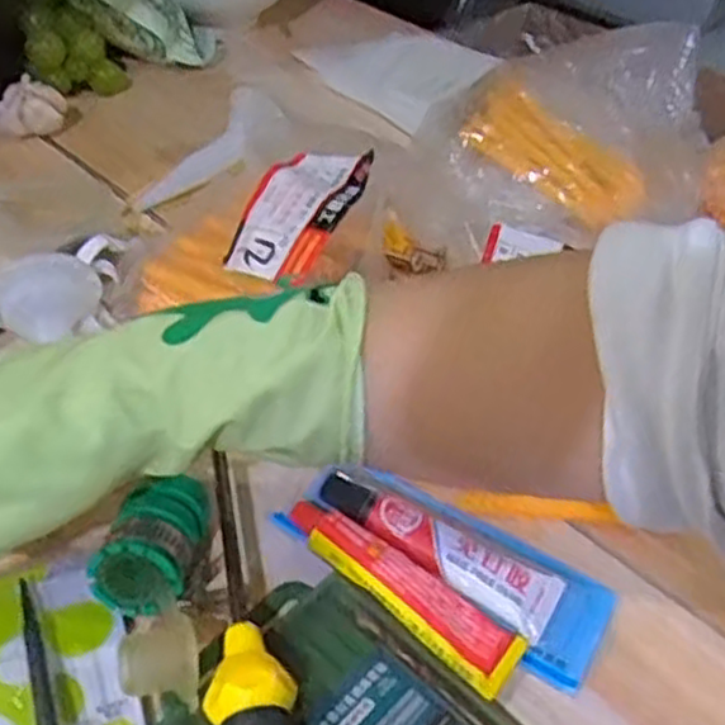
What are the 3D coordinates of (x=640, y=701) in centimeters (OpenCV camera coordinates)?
(9.9, 12.0, 32.4)

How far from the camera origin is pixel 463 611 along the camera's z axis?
33.3 cm

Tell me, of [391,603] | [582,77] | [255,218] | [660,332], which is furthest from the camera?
[582,77]

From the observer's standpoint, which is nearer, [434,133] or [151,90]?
[434,133]

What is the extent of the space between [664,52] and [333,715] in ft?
1.244

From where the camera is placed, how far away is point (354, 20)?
78.0cm

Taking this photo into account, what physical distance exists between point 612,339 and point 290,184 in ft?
0.747

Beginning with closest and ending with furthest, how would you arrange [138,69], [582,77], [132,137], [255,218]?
[255,218]
[582,77]
[132,137]
[138,69]

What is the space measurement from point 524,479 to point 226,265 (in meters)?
0.199

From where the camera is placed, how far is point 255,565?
350 millimetres

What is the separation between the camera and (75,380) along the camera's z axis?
0.273 metres

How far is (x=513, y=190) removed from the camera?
1.696ft

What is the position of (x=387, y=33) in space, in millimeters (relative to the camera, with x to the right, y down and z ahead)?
(21, -284, 757)

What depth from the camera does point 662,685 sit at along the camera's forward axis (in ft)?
1.079

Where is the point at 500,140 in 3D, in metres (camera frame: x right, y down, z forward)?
(0.088, -0.142, 0.564)

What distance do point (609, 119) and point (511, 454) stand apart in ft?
1.088

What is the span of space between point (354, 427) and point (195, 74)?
0.474 meters

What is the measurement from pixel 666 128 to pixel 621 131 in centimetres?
3.4

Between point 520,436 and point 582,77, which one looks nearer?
point 520,436

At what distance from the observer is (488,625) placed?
0.332 meters

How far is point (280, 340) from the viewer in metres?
0.272

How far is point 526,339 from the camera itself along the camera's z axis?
0.267 metres
